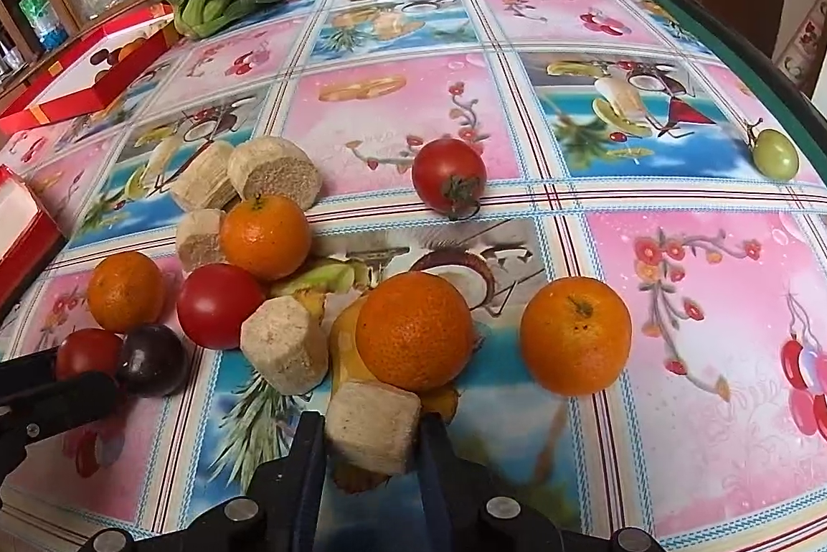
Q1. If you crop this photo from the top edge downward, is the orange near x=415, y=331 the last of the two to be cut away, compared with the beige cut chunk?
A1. no

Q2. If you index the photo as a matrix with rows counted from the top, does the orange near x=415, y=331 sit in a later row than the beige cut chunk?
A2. no

